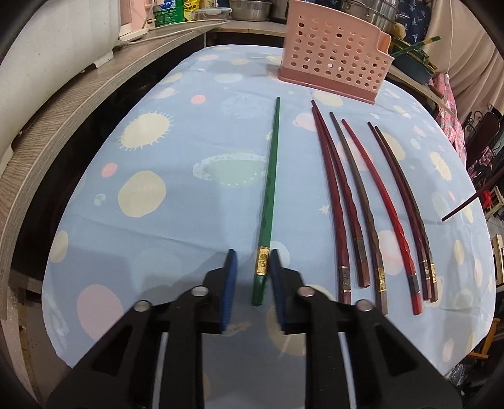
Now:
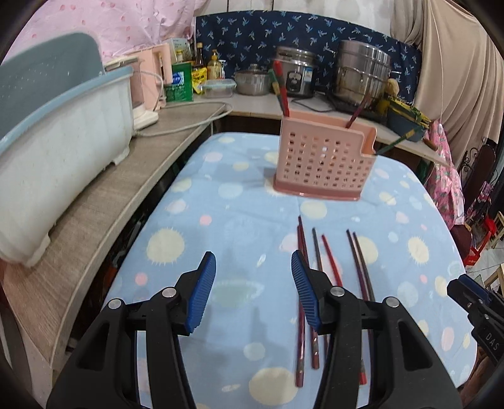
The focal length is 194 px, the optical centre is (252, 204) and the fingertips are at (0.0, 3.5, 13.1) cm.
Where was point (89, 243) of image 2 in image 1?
[50, 130]
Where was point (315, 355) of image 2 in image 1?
[362, 262]
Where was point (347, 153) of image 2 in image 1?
[363, 45]
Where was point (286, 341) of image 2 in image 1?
[319, 239]
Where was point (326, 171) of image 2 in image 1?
[340, 61]
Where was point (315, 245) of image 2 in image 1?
[336, 128]
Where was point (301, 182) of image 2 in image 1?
[311, 71]
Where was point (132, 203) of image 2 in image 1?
[109, 82]
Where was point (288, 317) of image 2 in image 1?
[316, 204]
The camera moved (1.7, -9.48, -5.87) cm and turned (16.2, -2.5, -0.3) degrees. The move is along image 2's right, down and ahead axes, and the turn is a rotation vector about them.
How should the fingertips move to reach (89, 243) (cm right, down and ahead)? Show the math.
Same point in image 1: (50, 130)
Lens distortion: too large to triangulate
Depth: about 18.5 cm
Right of the camera: about -21.5 cm
Down from the camera: about 5.2 cm
From the fingertips = (right, down, depth) - fingertips = (-21.5, 5.2, 18.5) - (0.0, 3.5, 13.1) = (-21.5, 1.7, 5.4) cm
If I closed now, would that point be between the fingertips? no
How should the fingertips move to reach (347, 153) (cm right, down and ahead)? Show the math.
Same point in image 1: (363, 45)
Lens distortion: too large to triangulate
Depth: about 29.1 cm
Right of the camera: about 16.0 cm
Down from the camera: about -8.5 cm
From the fingertips = (right, down, depth) - fingertips = (16.0, -8.5, 29.1) - (0.0, 3.5, 13.1) = (16.0, -12.0, 16.0) cm
If I closed now, would that point be between the fingertips? no
